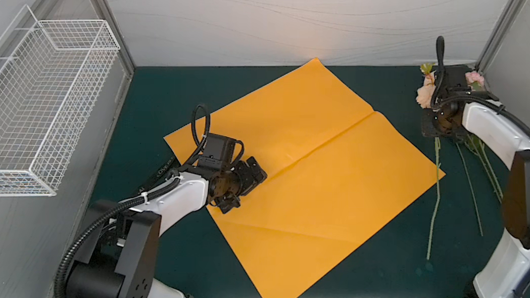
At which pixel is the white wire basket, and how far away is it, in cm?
(18, 122), 70.0 cm
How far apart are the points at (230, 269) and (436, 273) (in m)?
0.468
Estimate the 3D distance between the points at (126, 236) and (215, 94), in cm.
69.8
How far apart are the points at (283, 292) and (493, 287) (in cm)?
41.1
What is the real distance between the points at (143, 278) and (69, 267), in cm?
8.7
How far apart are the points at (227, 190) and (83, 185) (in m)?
0.475
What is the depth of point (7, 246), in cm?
71.7
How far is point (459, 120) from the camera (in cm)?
70.2
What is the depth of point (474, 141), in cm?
103.5
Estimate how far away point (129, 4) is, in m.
1.074
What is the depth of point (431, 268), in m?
0.837
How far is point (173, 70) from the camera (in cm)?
123.5
